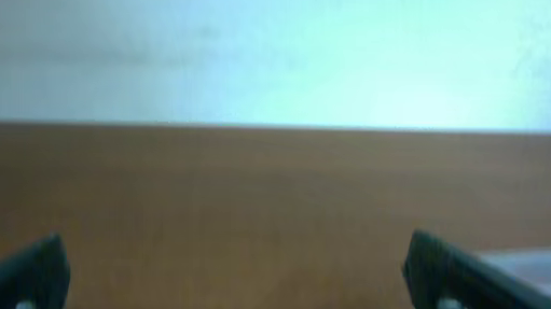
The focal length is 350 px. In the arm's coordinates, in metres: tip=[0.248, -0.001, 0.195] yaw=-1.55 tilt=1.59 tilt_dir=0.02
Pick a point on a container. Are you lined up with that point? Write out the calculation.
Container: at (541, 262)
Spot straight below the gripper: below the image
Gap right in the image ~ 0.218 m
Gap up in the image ~ 0.110 m
Image right, in the arm's axes = (cos(yaw), sin(yaw)) = (cos(-1.55), sin(-1.55)) = (0.021, -1.000)
Image up, in the arm's axes = (-sin(yaw), cos(yaw)) = (1.000, 0.021)
Move = gap right * image right + gap up * image up = 0.218 * (0.021, -1.000) + 0.110 * (1.000, 0.021) = (0.115, -0.216) m
New position = tip + move = (0.248, -0.001) + (0.115, -0.216) = (0.363, -0.217) m
Length of the move = sqrt(0.115**2 + (-0.216)**2) = 0.245 m
Lined up (within 0.02 m)? 0.245 >= 0.02, so no
